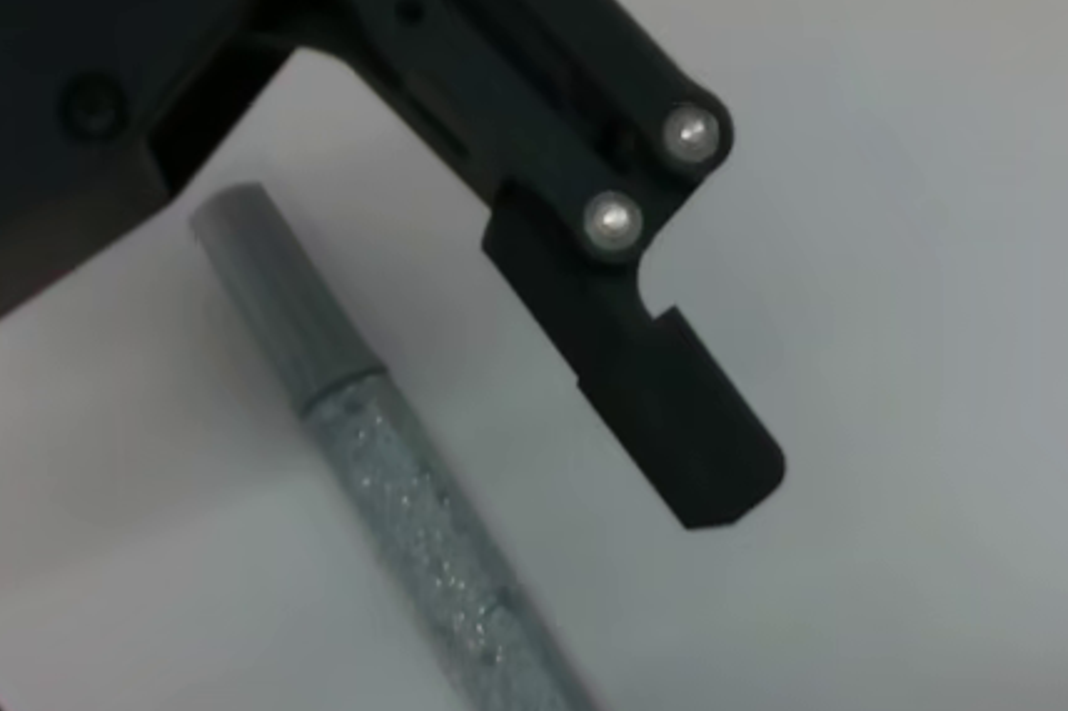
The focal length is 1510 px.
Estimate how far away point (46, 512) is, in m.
0.214
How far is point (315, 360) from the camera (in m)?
0.205
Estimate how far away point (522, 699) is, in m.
0.200
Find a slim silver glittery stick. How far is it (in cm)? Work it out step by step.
Pixel: (467, 622)
Endpoints: (392, 576), (479, 522)
Apparent size = sqrt((479 - 392)**2 + (576 - 522)**2) = 102 px
Actual size ~ 1.4 cm
Depth = focal length * actual size / apparent size = 1510 * 1.4 / 102 = 20.7 cm
